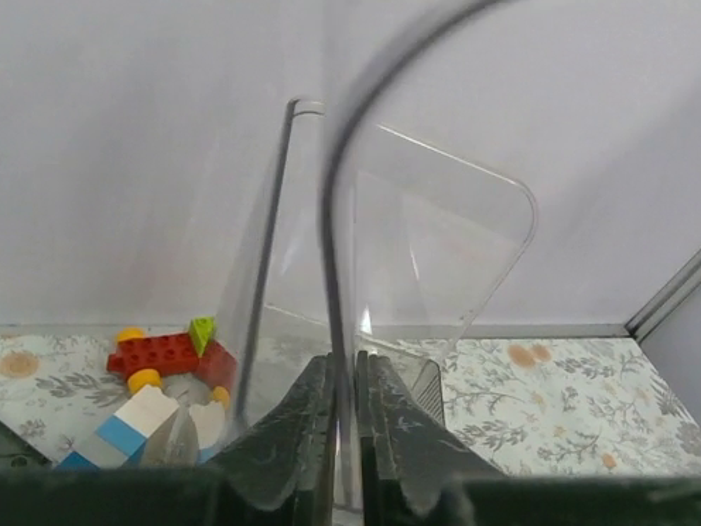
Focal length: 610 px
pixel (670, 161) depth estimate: 0.70 m
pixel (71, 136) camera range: 0.44 m
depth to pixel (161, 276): 0.56 m
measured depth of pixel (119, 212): 0.50 m
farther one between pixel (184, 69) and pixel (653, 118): pixel (653, 118)
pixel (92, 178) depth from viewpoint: 0.47 m
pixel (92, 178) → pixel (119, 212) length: 0.04 m
